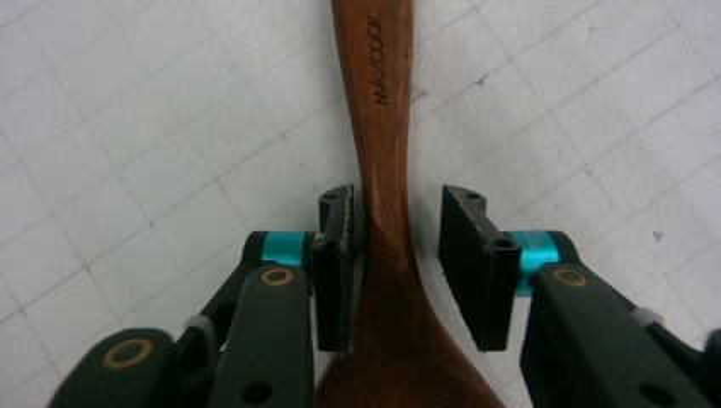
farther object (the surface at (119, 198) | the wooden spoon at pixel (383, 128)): the surface at (119, 198)
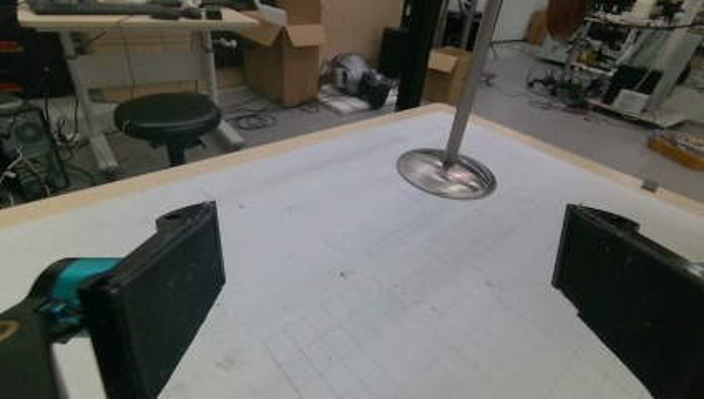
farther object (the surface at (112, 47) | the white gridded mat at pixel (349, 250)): the surface at (112, 47)
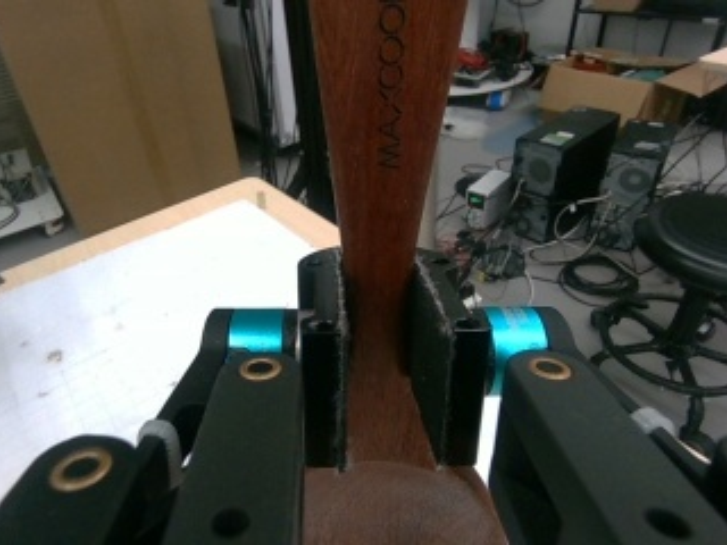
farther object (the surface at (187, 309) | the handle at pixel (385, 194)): the surface at (187, 309)
